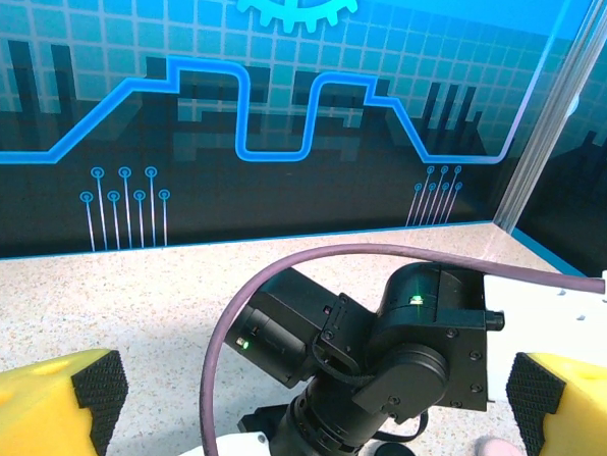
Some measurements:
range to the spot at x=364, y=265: 27.6 in
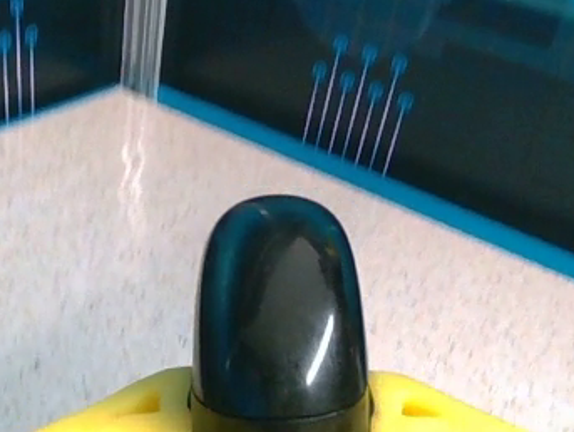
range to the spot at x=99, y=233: 22.6 in
